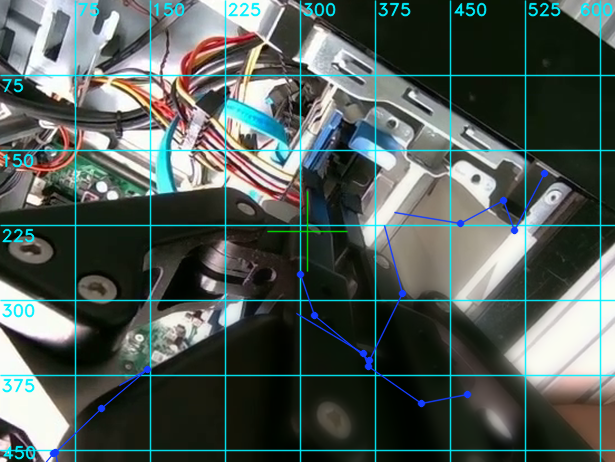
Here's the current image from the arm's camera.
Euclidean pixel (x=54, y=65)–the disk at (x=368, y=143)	195 mm
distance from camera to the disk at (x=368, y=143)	148 mm
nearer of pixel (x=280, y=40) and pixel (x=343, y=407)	Pixel (x=343, y=407)
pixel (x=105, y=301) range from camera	66 mm
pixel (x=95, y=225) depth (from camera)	79 mm
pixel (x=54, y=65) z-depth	239 mm
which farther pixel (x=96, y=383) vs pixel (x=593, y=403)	Pixel (x=593, y=403)
